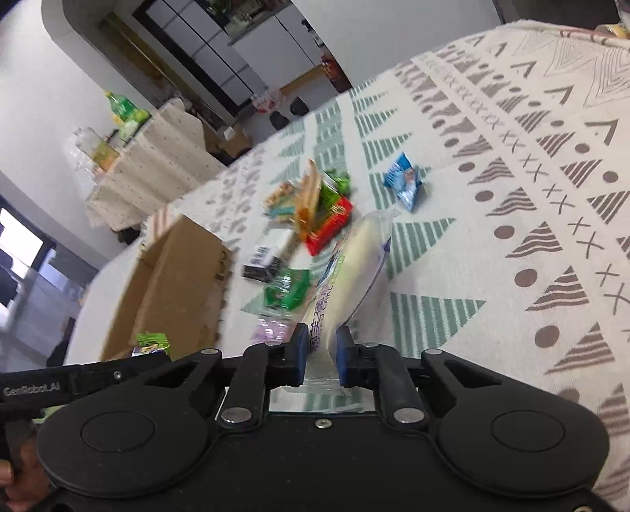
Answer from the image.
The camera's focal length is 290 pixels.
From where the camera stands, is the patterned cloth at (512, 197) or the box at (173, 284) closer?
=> patterned cloth
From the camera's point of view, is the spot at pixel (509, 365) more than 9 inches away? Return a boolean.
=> False
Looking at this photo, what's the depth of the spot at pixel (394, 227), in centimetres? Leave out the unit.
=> 28
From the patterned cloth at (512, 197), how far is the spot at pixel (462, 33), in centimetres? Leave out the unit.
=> 148
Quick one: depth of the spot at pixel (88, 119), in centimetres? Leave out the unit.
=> 130
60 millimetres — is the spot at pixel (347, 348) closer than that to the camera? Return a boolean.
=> False
